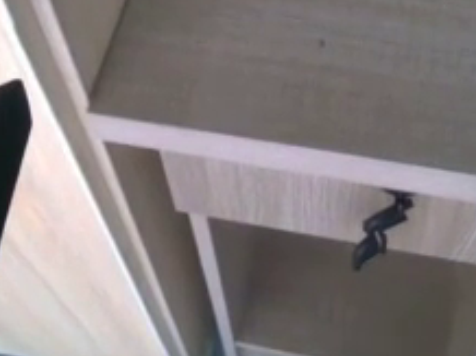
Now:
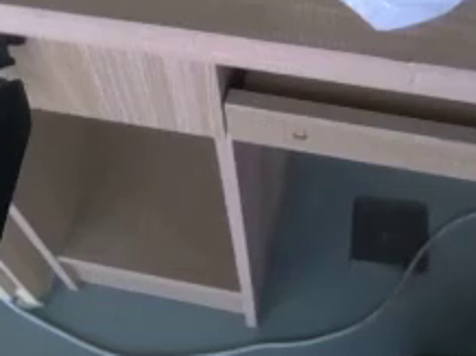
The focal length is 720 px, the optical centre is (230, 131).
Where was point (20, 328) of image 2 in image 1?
out of view
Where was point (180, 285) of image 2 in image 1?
out of view
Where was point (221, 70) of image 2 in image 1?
out of view
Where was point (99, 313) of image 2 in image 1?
out of view
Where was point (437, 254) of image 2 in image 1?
out of view
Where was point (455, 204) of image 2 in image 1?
out of view
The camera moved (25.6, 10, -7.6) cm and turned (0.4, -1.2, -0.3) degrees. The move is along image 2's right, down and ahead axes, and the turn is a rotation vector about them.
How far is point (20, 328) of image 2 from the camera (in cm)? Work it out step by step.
In image 1: out of view, so can't triangulate
Depth: about 105.4 cm
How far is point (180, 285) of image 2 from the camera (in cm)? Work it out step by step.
In image 1: out of view, so can't triangulate
Depth: about 96.6 cm
